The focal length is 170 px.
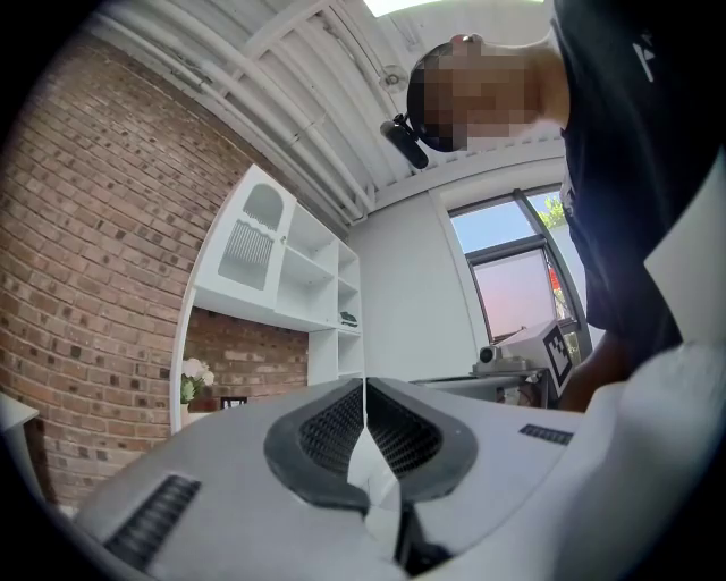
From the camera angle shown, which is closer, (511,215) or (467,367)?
(467,367)

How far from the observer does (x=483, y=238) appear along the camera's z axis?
1.66 m

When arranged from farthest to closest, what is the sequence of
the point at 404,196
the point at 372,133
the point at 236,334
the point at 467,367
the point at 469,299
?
the point at 404,196 → the point at 372,133 → the point at 469,299 → the point at 467,367 → the point at 236,334

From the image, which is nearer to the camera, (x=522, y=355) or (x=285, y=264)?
(x=522, y=355)

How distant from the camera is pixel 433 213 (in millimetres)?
1749

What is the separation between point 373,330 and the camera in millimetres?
1568

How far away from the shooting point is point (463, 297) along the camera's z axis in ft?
4.32

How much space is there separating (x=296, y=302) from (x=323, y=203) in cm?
130.5

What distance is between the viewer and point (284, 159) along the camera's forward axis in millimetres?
1260

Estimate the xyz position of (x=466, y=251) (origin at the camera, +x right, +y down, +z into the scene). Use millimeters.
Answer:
(1093, -424, 1704)

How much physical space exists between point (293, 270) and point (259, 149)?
1.26 m

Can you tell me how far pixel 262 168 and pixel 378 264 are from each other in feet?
4.76

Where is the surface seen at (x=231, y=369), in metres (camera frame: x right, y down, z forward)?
(-0.685, 0.404, 0.689)

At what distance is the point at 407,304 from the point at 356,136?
6.041 ft

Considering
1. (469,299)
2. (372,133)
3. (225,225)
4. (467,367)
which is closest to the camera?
(225,225)

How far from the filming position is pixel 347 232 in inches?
89.30

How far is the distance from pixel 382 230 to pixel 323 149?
42.56 inches

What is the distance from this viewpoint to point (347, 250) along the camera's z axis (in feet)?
4.68

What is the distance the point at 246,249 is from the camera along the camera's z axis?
1.988ft

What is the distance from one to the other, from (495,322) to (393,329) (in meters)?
0.99

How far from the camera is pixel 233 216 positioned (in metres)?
0.56

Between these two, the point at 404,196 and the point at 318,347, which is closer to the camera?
the point at 318,347

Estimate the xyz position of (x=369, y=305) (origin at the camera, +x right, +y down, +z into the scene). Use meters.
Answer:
(0.021, 0.159, 1.691)
